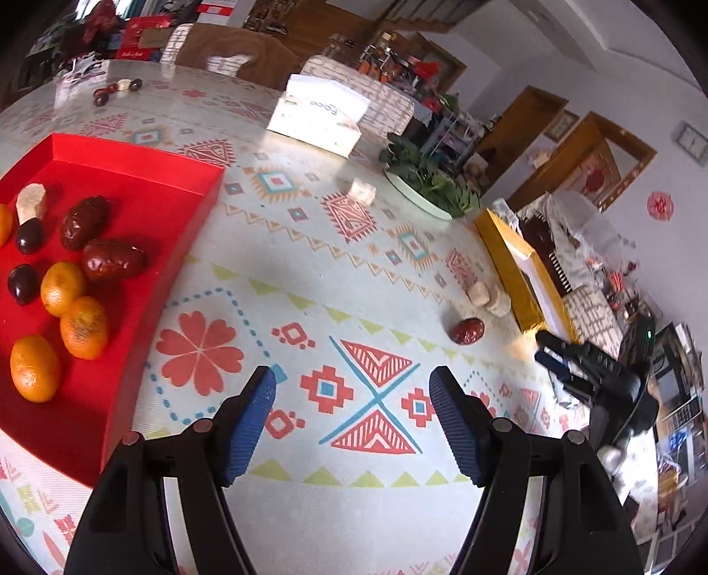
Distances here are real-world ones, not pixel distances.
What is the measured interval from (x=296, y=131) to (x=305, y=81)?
0.283ft

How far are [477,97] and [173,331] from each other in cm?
536.9

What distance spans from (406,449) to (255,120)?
0.474 metres

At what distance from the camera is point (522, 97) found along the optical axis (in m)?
2.493

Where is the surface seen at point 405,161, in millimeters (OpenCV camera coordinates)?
(92, -237, 425)

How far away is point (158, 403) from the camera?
4.42 inches

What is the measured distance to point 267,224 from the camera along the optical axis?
0.231 metres

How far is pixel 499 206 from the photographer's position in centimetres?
67.2

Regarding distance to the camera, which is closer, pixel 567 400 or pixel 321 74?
pixel 567 400

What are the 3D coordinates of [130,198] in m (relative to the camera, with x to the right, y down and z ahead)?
(-0.189, -0.084, 0.162)

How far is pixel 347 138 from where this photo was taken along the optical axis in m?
0.370

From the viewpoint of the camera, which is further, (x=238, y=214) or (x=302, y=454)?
(x=238, y=214)

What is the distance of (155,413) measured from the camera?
0.355ft

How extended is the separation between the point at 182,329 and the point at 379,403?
141 millimetres

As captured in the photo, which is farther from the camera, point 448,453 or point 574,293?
point 574,293

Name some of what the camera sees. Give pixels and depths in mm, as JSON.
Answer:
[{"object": "loose red date", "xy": [467, 331], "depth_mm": 261}, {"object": "red tray", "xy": [146, 186], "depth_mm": 176}]

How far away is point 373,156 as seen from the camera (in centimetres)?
48.1

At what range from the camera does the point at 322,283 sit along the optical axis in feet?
0.735
